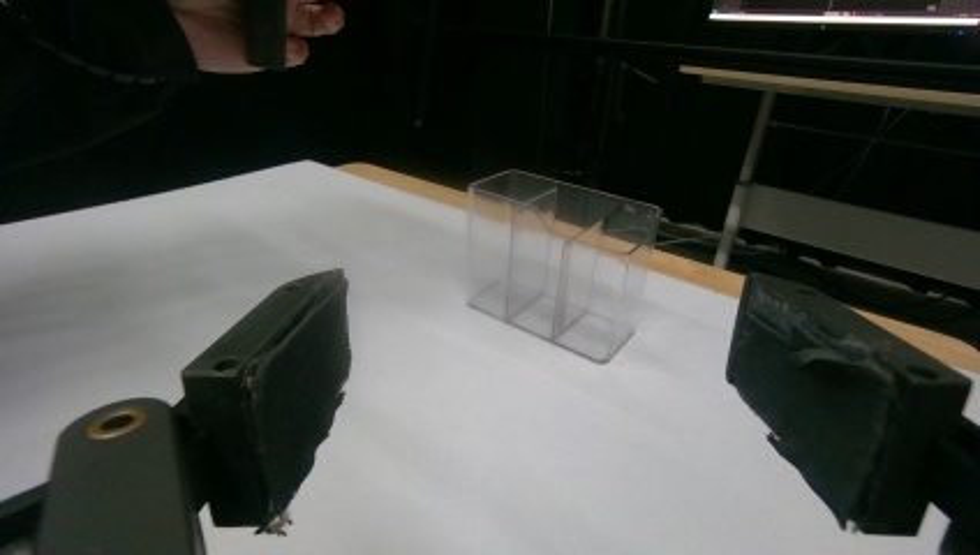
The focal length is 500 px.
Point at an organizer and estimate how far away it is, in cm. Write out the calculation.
Position in the image: (560, 237)
Edges: (467, 243), (640, 287)
Size in the image = sqrt((640 - 467)**2 + (287 - 243)**2) = 179 px
Actual size ~ 13.0 cm
Distance = focal length * actual size / size in the image = 500 * 13.0 / 179 = 36.3 cm
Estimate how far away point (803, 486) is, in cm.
26.6
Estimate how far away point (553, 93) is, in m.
1.696
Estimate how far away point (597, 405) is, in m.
0.315
